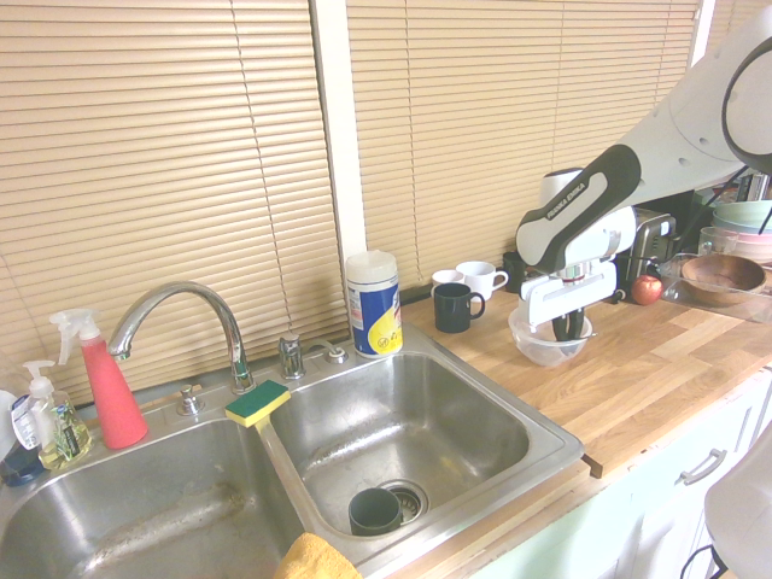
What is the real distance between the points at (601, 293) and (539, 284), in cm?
14.5
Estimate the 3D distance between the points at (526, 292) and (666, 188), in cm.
32.4
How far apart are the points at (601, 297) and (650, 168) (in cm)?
40.5
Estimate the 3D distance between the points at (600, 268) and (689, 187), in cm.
32.3
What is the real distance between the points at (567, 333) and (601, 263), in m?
0.143
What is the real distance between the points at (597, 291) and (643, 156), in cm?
39.5
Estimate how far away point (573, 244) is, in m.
0.669
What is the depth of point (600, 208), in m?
0.576
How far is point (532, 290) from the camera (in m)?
0.817
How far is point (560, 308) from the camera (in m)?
0.851
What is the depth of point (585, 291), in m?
0.862
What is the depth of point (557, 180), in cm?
76.3
